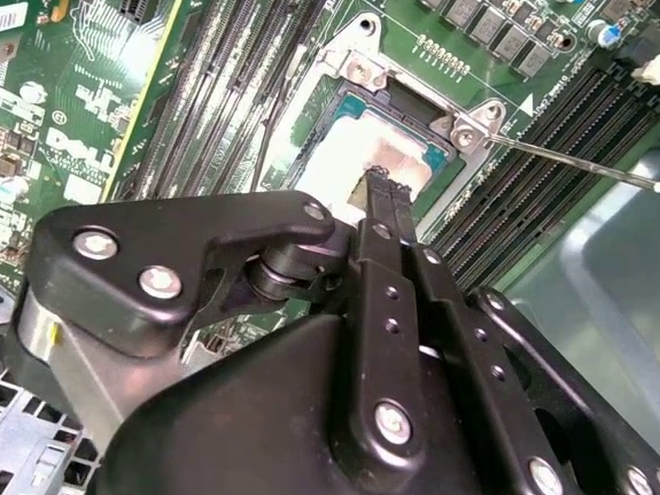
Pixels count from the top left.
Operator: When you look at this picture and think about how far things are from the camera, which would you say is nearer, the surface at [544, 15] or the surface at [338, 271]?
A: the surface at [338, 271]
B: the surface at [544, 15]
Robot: A
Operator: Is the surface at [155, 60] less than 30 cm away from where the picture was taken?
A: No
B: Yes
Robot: B
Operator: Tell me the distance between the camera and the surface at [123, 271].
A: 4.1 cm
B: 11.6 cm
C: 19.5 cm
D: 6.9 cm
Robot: D
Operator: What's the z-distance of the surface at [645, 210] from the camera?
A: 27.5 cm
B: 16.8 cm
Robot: B
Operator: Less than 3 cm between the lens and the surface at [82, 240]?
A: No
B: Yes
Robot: A
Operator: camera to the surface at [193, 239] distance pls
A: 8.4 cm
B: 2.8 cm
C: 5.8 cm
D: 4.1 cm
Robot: A
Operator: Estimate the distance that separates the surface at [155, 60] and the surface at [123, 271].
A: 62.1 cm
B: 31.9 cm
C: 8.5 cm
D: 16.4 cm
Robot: C
